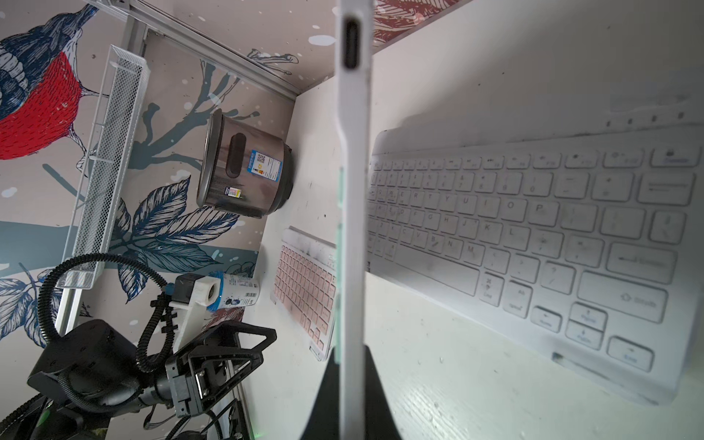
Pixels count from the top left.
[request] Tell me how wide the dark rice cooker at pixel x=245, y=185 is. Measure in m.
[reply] 0.174 meters
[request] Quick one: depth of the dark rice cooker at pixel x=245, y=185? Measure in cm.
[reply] 51.2 centimeters
